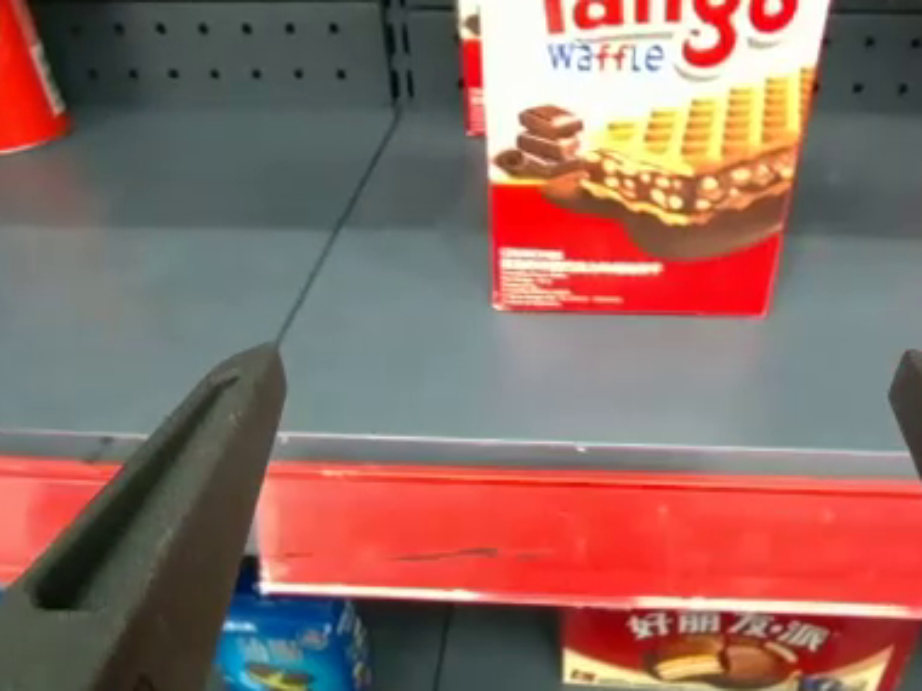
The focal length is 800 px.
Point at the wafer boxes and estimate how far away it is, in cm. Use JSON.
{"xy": [644, 129], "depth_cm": 23.8}
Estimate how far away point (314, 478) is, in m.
0.233
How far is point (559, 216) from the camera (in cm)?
25.8
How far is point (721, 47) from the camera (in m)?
0.222
